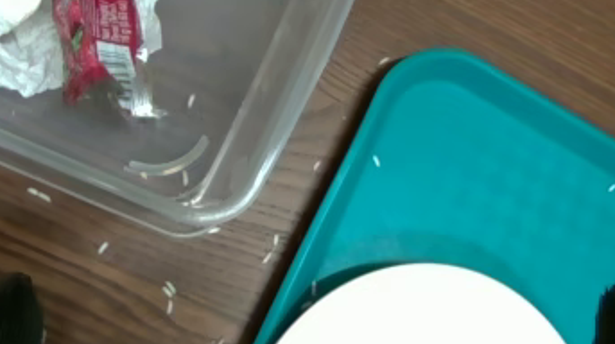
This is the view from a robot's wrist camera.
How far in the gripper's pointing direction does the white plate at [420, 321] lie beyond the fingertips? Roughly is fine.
Around 5 inches to go.
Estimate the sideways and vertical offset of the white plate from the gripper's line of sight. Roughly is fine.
I'd say 2 inches right and 6 inches down.
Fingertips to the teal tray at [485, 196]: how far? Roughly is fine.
It measures 10 inches.
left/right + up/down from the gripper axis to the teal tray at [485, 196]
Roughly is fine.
Move 4 inches right and 5 inches down.
